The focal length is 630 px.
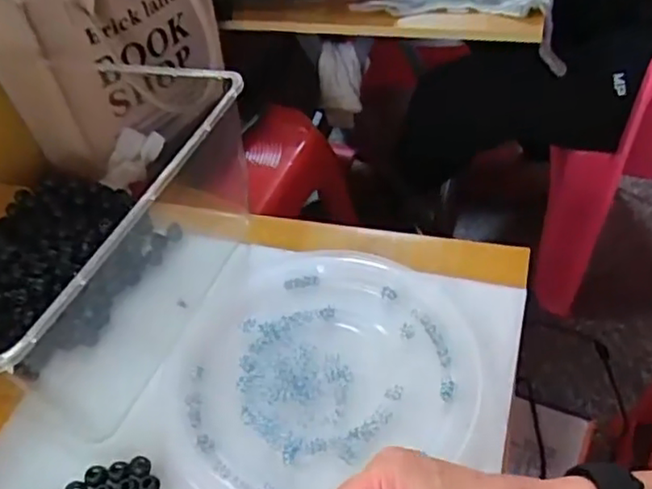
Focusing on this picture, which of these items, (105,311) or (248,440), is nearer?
(248,440)

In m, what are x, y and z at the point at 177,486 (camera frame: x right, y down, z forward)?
(-0.110, 0.179, 0.453)

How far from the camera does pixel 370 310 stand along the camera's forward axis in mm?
548

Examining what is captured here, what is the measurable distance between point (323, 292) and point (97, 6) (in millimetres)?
397

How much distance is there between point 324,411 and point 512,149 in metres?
0.855

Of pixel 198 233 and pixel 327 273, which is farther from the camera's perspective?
pixel 198 233

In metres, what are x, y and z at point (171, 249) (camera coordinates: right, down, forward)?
(-0.154, 0.006, 0.624)

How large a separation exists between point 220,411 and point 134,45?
45.3 centimetres

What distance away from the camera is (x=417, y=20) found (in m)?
0.791

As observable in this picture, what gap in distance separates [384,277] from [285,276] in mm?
92

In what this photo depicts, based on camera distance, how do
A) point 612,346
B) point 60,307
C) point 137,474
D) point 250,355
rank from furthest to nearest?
point 612,346, point 250,355, point 137,474, point 60,307

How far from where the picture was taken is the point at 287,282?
57.8 centimetres

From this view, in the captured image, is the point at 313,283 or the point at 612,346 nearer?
the point at 313,283

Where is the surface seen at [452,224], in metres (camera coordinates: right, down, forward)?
(0.254, -0.037, 1.277)

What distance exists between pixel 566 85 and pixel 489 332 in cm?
53.4

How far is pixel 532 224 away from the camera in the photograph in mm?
1257

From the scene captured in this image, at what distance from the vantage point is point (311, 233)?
0.638m

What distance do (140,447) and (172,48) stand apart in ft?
1.620

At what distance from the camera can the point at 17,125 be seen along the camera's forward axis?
72.8cm

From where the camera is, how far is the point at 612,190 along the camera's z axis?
92.4 centimetres

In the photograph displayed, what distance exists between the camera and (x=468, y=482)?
0.336 m

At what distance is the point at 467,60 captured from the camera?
88.8 cm

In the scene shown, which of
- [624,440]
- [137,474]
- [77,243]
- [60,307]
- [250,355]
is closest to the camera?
[60,307]
